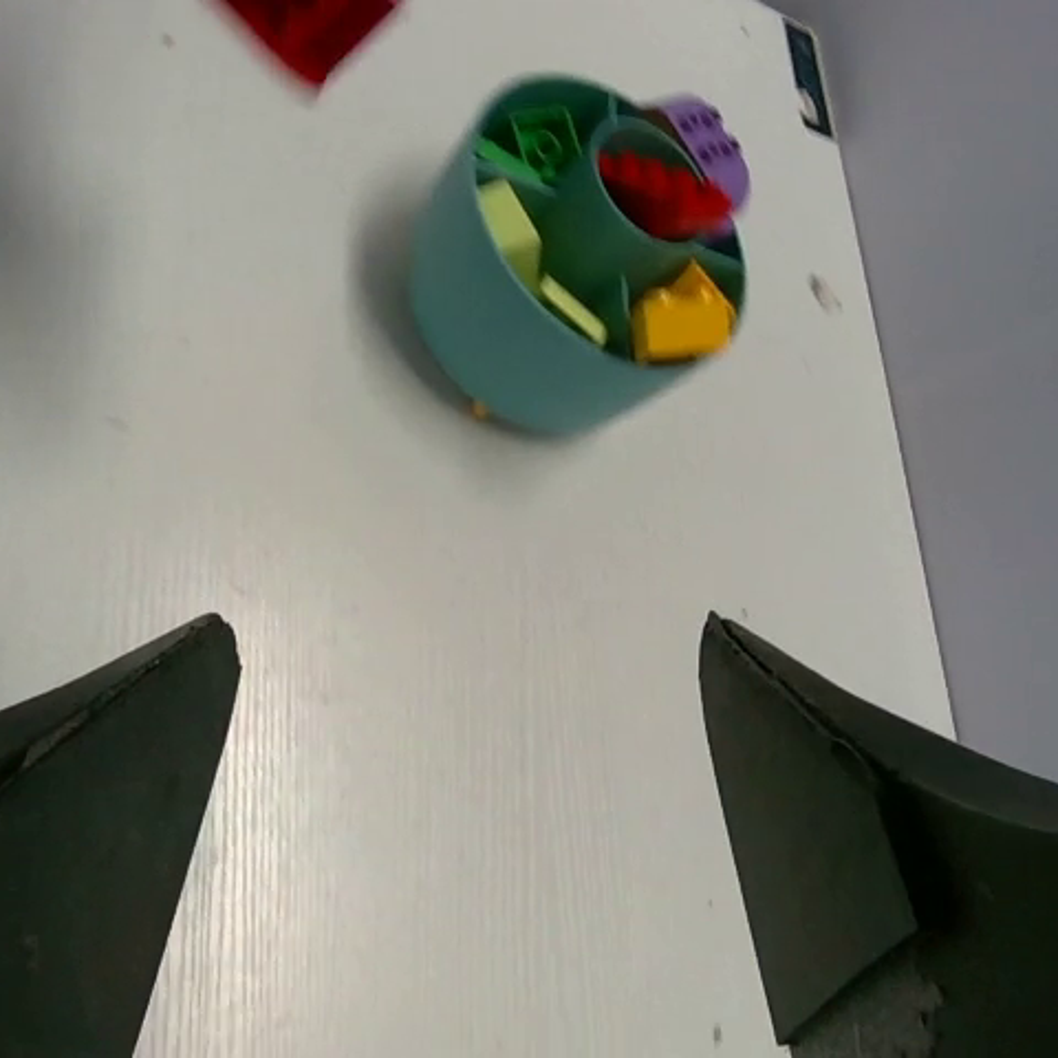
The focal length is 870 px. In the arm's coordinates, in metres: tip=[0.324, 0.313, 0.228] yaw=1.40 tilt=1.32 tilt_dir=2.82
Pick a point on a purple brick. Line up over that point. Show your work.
Purple brick: at (682, 115)
Spot straight below the gripper: (197, 769)
Offset right in the picture ≈ 0.142 m
Offset up in the picture ≈ 0.278 m
Picture right, in the arm's axes = (cos(yaw), sin(yaw)) = (cos(1.40), sin(1.40)) = (0.170, 0.985)
Picture up, in the arm's axes = (-sin(yaw), cos(yaw)) = (-0.985, 0.170)
Move = offset right × picture right + offset up × picture up = 0.142 × (0.170, 0.985) + 0.278 × (-0.985, 0.170) = (-0.250, 0.187) m
New position = tip + move = (0.324, 0.313) + (-0.250, 0.187) = (0.074, 0.500) m
Distance to move = √((-0.250)² + 0.187²) = 0.312 m
Lined up to begin with (within 0.02 m)? 0.312 ≥ 0.02, so no
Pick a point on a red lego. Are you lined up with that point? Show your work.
Red lego: at (666, 199)
Spot straight below the gripper: (197, 769)
Offset right in the picture ≈ 0.121 m
Offset up in the picture ≈ 0.214 m
Picture right, in the arm's axes = (cos(yaw), sin(yaw)) = (cos(1.40), sin(1.40)) = (0.170, 0.985)
Picture up, in the arm's axes = (-sin(yaw), cos(yaw)) = (-0.985, 0.170)
Move = offset right × picture right + offset up × picture up = 0.121 × (0.170, 0.985) + 0.214 × (-0.985, 0.170) = (-0.190, 0.156) m
New position = tip + move = (0.324, 0.313) + (-0.190, 0.156) = (0.134, 0.469) m
Distance to move = √((-0.190)² + 0.156²) = 0.246 m
Lined up (within 0.02 m)? 0.246 ≥ 0.02, so no
